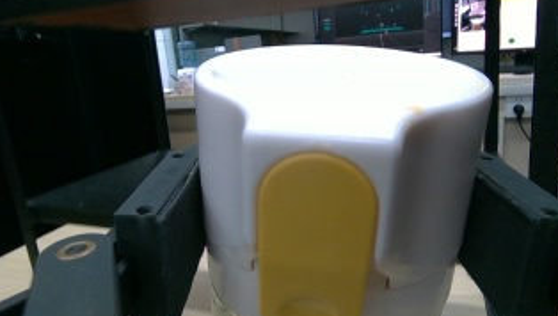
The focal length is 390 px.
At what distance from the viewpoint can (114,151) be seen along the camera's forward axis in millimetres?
1484

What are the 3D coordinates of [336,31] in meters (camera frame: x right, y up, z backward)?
(0.283, 0.622, -1.860)

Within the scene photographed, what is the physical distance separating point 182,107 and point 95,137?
41.9 centimetres

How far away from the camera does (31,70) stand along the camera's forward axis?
4.363 feet

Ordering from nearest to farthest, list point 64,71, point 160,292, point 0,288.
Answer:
1. point 160,292
2. point 0,288
3. point 64,71

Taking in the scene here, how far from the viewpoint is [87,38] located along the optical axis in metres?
1.393

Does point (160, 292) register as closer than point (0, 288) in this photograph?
Yes

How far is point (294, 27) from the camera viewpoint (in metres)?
6.074

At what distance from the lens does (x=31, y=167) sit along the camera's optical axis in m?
1.360

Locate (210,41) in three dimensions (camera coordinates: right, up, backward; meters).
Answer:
(-0.898, 1.538, -5.078)

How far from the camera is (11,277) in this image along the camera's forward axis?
45.3 centimetres

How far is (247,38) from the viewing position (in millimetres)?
4573

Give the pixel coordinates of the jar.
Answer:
(342,197)

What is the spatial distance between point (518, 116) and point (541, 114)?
53.67 inches

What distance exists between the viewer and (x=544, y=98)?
0.174m

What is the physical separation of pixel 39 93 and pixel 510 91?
1.648 m

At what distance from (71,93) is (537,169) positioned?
1583 mm
